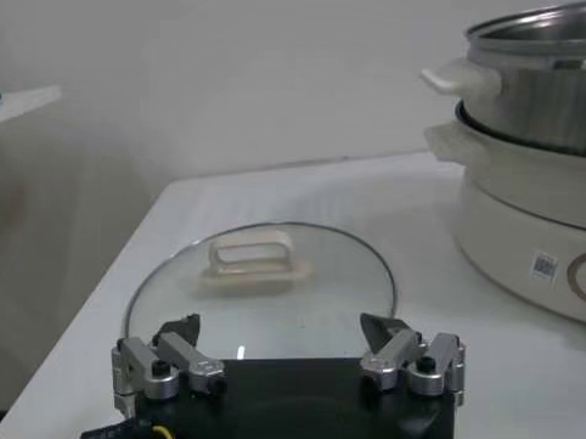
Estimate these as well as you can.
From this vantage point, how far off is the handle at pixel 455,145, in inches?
14 inches
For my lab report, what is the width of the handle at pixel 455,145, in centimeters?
3 centimeters
